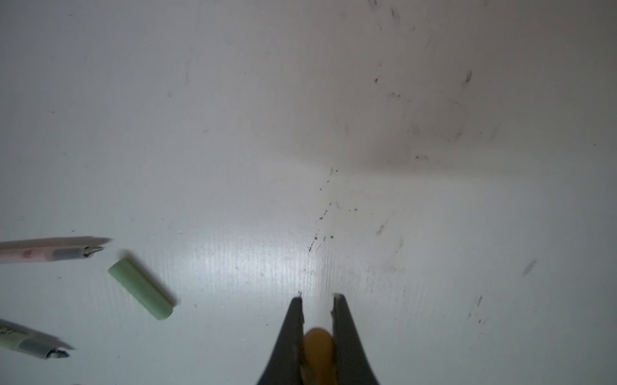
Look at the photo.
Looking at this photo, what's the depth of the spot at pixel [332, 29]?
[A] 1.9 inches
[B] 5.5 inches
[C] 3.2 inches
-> B
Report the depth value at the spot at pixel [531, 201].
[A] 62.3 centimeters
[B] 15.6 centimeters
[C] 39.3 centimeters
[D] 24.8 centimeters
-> B
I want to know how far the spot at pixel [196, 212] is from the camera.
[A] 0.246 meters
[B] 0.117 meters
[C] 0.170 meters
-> C
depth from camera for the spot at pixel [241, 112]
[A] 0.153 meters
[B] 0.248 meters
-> A
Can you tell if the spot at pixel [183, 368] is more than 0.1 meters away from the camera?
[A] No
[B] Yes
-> B
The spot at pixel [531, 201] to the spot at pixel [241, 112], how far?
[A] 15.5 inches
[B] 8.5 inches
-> B
